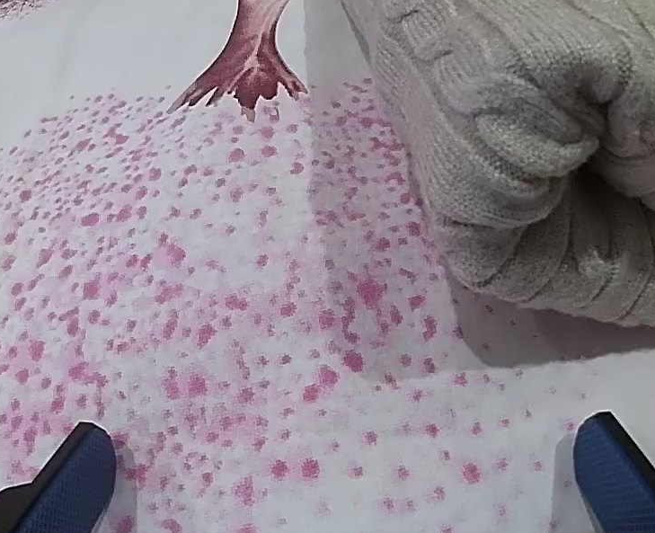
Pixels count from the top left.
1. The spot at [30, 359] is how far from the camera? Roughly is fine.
12 centimetres
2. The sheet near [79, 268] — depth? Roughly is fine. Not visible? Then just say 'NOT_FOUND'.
14 centimetres
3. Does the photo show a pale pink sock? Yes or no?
no
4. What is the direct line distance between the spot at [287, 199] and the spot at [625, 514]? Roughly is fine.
11 centimetres
